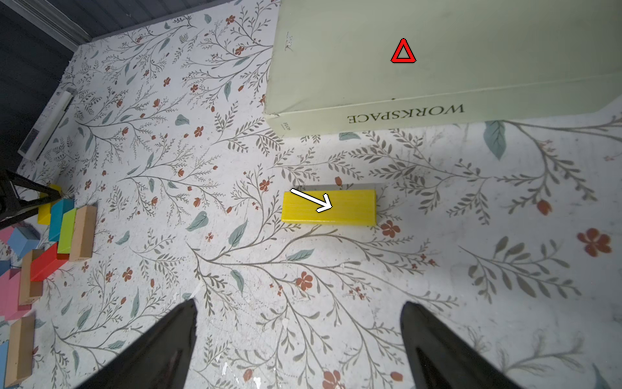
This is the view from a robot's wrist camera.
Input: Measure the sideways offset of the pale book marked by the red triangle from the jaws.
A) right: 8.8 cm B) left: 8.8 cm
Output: A
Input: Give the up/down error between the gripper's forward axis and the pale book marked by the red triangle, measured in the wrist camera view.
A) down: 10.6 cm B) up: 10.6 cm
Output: B
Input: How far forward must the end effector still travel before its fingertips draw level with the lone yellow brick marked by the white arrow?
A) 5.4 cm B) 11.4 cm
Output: B
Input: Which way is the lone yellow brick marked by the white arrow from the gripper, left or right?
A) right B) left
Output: A
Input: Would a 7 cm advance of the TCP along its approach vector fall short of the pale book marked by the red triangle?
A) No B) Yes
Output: B
